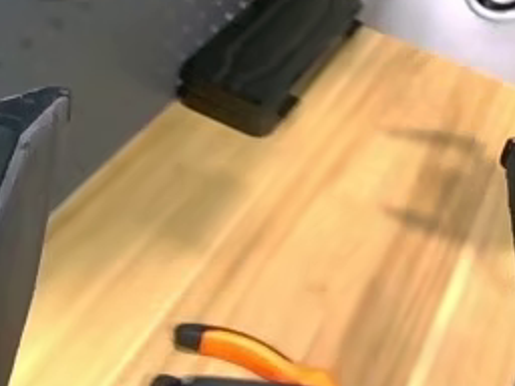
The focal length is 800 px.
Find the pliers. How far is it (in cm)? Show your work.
Location: (256, 354)
Edges: (176, 329), (336, 384)
Span in pixels = √((336 − 176)² + (384 − 329)²) = 169 px
True span ≈ 9.1 cm
Distance = focal length × true span / span in pixels = 800 × 9.1 / 169 = 43.1 cm
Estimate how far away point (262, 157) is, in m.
0.580
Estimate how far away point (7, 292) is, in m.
0.094
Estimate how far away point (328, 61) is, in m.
0.678
